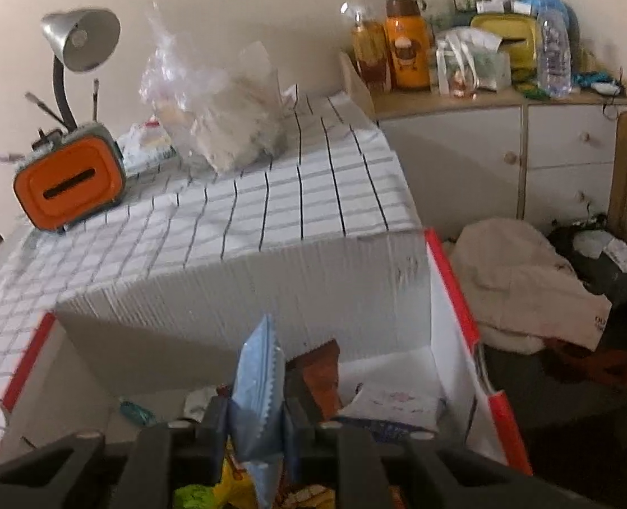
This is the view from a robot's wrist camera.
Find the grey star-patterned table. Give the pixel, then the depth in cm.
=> I don't see the grey star-patterned table anywhere in the frame.
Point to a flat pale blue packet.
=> x=261, y=381
